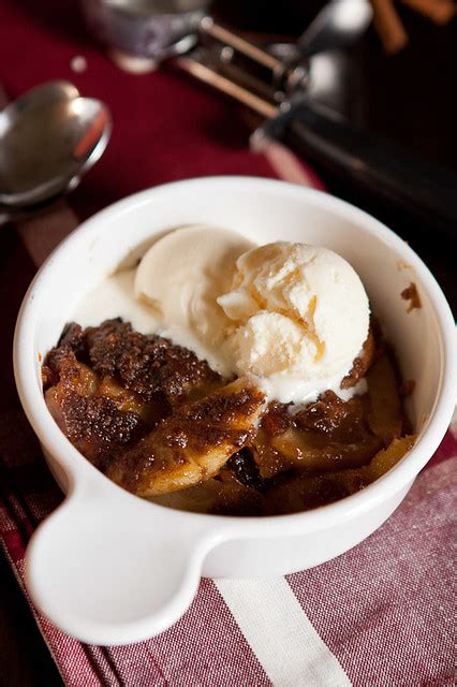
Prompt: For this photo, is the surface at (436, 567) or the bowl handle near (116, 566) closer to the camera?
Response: the bowl handle near (116, 566)

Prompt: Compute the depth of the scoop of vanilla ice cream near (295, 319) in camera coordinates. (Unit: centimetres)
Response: 39.6 cm

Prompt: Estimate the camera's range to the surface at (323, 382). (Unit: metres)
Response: 0.400 m

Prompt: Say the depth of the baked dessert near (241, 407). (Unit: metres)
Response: 0.382 m

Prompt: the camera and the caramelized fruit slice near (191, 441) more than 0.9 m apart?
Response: no

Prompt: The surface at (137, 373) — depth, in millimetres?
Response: 398 mm

